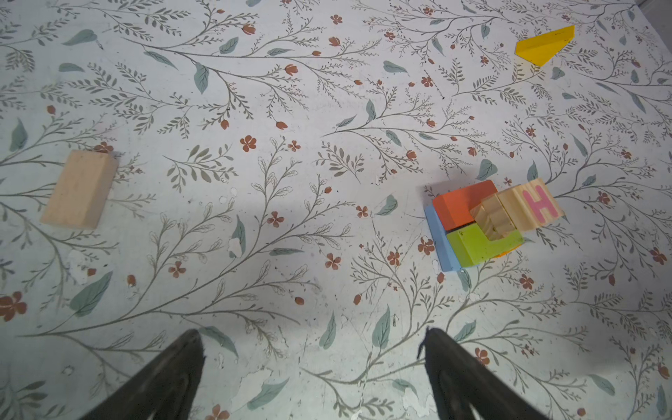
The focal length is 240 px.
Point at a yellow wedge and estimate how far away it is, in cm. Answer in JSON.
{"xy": [543, 45], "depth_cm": 32.5}
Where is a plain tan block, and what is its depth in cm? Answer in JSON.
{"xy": [80, 189], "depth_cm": 18.6}
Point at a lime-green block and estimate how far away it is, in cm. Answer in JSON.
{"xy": [472, 244], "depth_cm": 20.1}
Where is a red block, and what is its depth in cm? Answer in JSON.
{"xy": [458, 208], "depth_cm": 21.1}
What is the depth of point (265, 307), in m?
0.190
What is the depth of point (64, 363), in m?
0.162
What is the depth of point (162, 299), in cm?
18.2
